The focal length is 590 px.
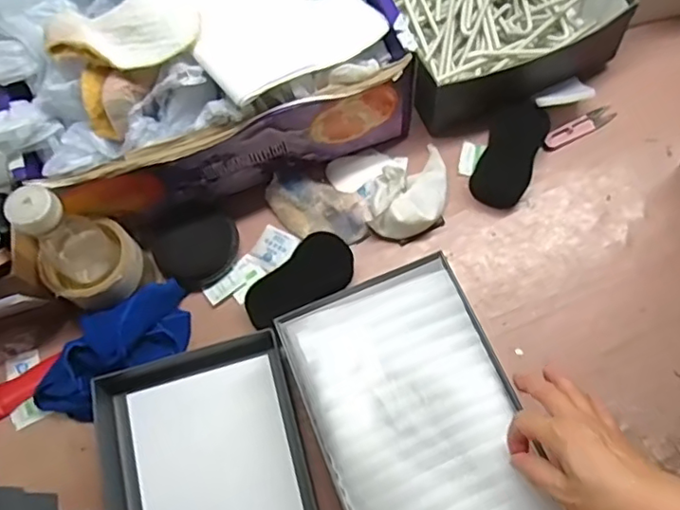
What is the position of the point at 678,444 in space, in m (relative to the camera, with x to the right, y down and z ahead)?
(0.334, 0.187, 0.560)

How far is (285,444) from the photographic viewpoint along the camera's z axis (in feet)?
1.954

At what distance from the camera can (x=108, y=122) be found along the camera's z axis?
572 mm

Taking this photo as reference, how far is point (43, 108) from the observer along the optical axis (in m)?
0.576

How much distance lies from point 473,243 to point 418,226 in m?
0.070

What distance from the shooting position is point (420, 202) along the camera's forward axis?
2.131ft

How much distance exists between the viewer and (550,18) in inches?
28.07

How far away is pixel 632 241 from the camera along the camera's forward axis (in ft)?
2.125

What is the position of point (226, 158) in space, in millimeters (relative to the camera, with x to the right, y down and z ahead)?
(-119, -101, 625)

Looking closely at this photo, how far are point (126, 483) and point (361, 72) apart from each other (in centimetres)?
46.2

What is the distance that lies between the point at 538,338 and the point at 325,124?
32.6cm

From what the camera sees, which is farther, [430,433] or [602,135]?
[602,135]

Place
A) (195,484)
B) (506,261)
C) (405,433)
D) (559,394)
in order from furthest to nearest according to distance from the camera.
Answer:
(506,261) → (195,484) → (405,433) → (559,394)

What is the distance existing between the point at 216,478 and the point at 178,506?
4.3 centimetres

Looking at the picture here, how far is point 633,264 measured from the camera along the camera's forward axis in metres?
0.638

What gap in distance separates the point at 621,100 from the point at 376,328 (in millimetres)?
441

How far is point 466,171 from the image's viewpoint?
0.695m

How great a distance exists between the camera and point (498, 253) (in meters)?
0.655

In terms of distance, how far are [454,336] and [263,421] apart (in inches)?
8.52

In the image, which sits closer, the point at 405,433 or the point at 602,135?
the point at 405,433

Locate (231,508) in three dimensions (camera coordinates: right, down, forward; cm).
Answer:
(-10.4, 24.6, 57.8)

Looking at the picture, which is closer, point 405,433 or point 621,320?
point 405,433

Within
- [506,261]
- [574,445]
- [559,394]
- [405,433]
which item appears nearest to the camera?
[574,445]
